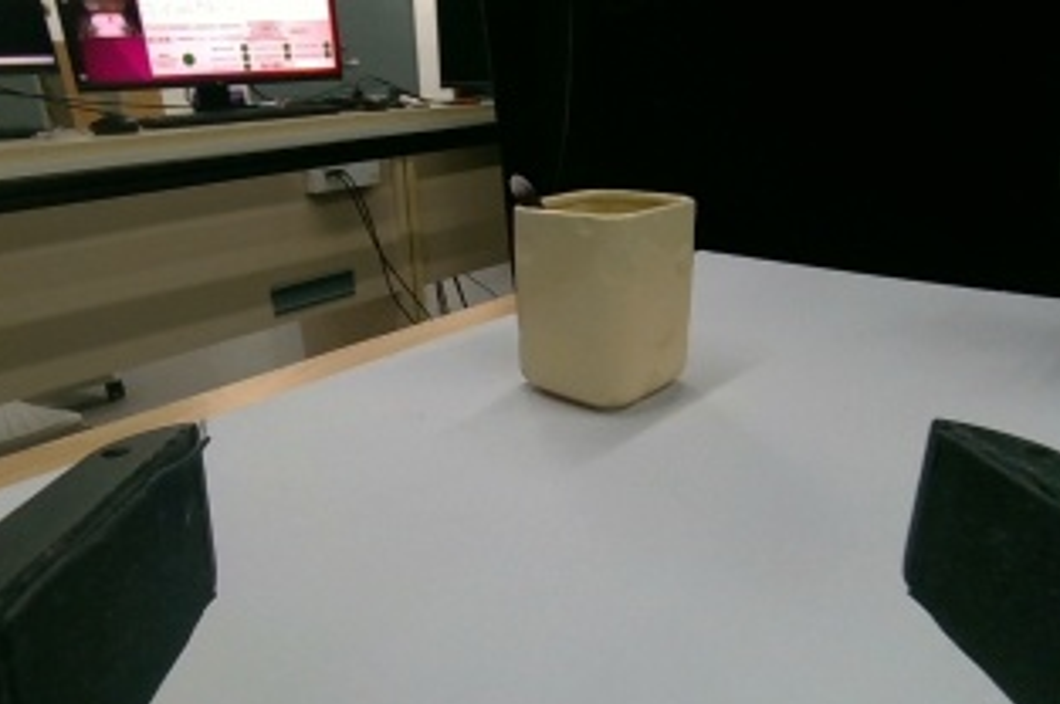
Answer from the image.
1. closest to cam between the wooden desk at pixel column 103, row 221 and the cup at pixel column 604, row 296?
cup
